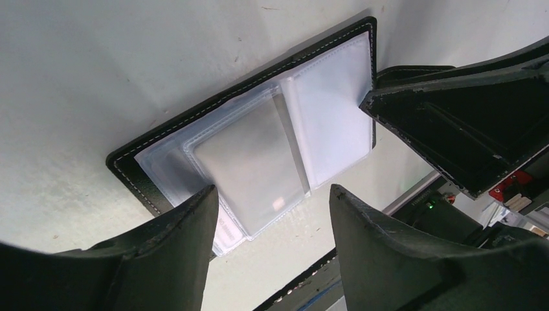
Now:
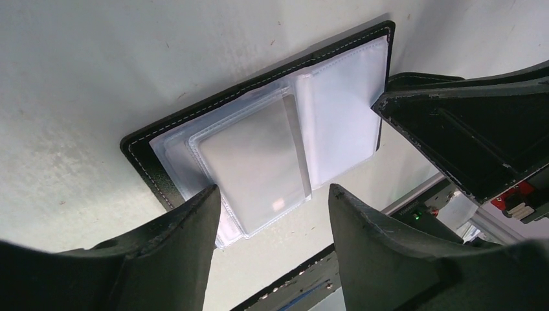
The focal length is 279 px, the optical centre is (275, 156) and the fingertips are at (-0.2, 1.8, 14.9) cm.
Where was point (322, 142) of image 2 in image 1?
[315, 143]
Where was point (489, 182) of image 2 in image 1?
[484, 173]
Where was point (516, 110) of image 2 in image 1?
[499, 99]
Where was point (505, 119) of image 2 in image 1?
[490, 109]
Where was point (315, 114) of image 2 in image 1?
[302, 116]
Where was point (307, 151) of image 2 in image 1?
[302, 152]
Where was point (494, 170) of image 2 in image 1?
[489, 161]
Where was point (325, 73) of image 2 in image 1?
[308, 75]
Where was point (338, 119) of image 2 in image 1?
[325, 121]
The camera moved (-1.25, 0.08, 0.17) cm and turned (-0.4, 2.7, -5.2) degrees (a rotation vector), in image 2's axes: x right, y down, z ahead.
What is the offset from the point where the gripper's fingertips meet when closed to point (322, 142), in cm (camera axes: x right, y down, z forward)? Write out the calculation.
Match in image 1: (315, 143)
Lens distortion: small
With the camera's turn undone = (315, 143) rotated by (0.4, -2.7, 5.2) degrees = (303, 144)
Disparity in x = 303 − 322 = -19 px
Pixels from centre = 303 − 275 = 28 px
Depth = (focal length × move right − pixels from centre × move ahead) ÷ disparity = (279 × (-1.25) − 28 × 0.17) ÷ (-19) = (-348.75 − 4.76) ÷ (-19) = -353.51 ÷ (-19) = 18.6 cm
Right of the camera = (x − centre x) × depth ÷ focal length = (322 − 275) × 18.6 ÷ 279 = 3.1 cm
Down from the camera = (y − centre y) × depth ÷ focal length = (142 − 156) × 18.6 ÷ 279 = -0.9 cm
Offset = (right, down, depth) − fingertips = (3.1, -0.9, 18.6) − (-0.2, 1.8, 14.9) = (3.3, -2.7, 3.7) cm
Would the fingertips close on that exact spot? no
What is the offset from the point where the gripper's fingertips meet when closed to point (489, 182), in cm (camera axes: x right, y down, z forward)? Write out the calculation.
Match in image 1: (484, 173)
Lens distortion: small
With the camera's turn undone = (484, 173) rotated by (0.4, -2.7, 5.2) degrees = (462, 188)
Disparity in x = 462 − 489 = -27 px
Pixels from centre = 462 − 275 = 187 px
Depth = (focal length × move right − pixels from centre × move ahead) ÷ disparity = (279 × (-1.25) − 187 × 0.17) ÷ (-27) = (-348.75 − 31.79) ÷ (-27) = -380.54 ÷ (-27) = 14.1 cm
Right of the camera = (x − centre x) × depth ÷ focal length = (489 − 275) × 14.1 ÷ 279 = 10.8 cm
Down from the camera = (y − centre y) × depth ÷ focal length = (182 − 156) × 14.1 ÷ 279 = 1.3 cm
Offset = (right, down, depth) − fingertips = (10.8, 1.3, 14.1) − (-0.2, 1.8, 14.9) = (11.0, -0.5, -0.8) cm
Would the fingertips close on that exact spot? no
